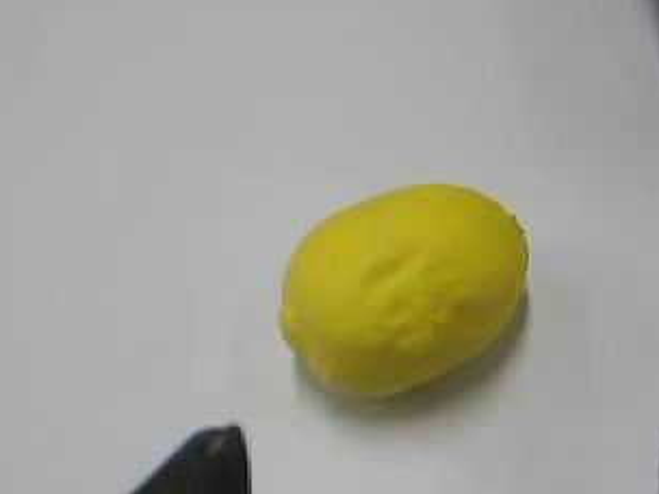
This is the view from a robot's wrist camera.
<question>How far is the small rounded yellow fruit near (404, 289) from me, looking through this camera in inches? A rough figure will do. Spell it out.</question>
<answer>thirteen inches</answer>
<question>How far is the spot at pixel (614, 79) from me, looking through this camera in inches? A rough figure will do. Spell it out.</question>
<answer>seventeen inches</answer>
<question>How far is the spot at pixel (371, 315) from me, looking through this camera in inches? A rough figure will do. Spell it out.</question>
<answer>thirteen inches</answer>
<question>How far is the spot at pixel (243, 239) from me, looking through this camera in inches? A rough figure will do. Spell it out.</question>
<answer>sixteen inches</answer>
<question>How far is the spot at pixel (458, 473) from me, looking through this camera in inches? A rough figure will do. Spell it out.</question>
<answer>fourteen inches</answer>
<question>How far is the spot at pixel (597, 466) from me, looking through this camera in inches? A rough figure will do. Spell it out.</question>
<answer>fourteen inches</answer>
